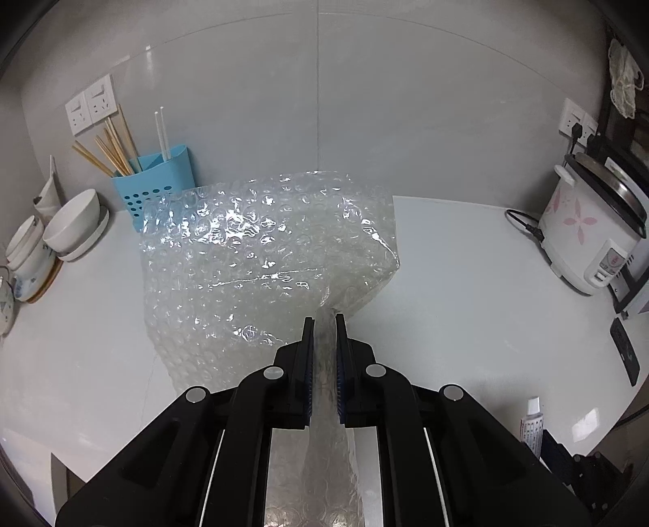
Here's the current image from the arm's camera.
Question: What's the range from the camera to the blue holder at (158, 182)? In cm, please.
Answer: 33.6

Question: Find the depth of the surface at (140, 210). In cm, please.
Answer: 36.9

Question: How do the white table at (466, 283) and the surface at (456, 359) compare, which is closer to the camera?
Answer: surface at (456, 359)

Question: The surface at (449, 176) is how far from the camera? In cm, please.
Answer: 42.0

Question: Which sits further from the lens, the surface at (129, 314) or the surface at (360, 403)?
Answer: surface at (129, 314)

